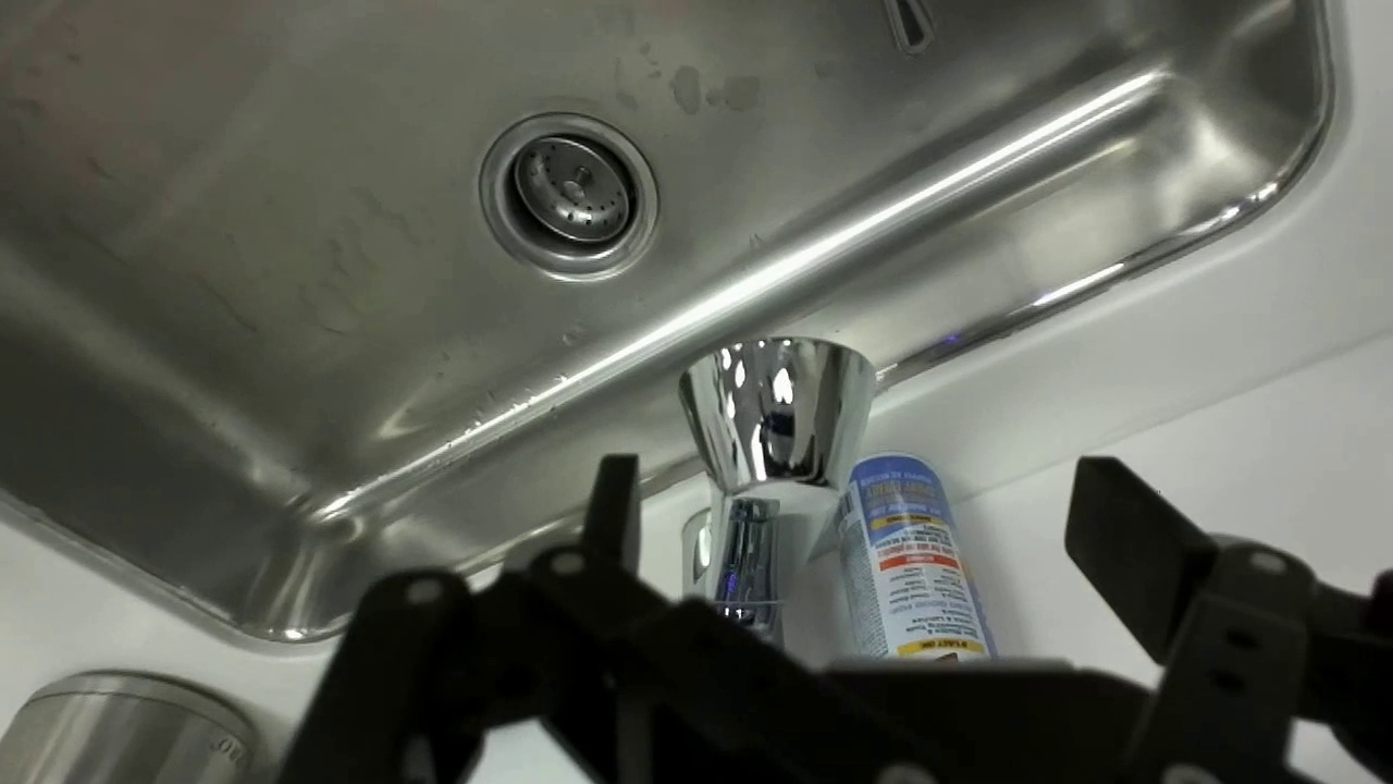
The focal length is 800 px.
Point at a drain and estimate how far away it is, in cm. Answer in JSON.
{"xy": [568, 188], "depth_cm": 51.4}
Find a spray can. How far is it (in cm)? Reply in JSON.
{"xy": [911, 595], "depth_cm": 40.8}
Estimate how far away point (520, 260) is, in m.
0.545
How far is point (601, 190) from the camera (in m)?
0.514
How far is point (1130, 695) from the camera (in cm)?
9.1
